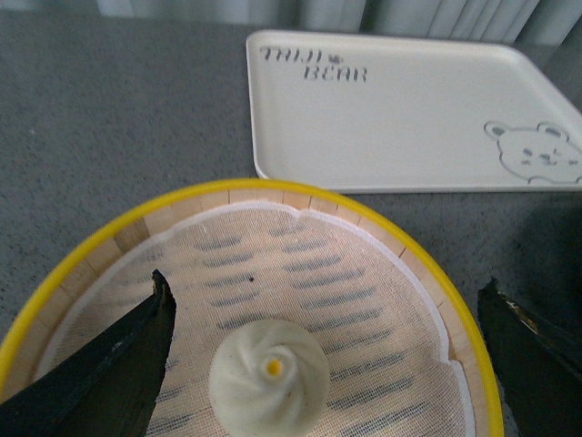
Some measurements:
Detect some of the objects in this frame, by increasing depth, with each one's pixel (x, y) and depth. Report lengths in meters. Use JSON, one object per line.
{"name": "round bamboo steamer", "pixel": [22, 350], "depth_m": 0.151}
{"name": "white steamed bun", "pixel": [269, 377], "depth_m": 0.155}
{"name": "white rectangular tray", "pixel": [339, 113], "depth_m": 0.388}

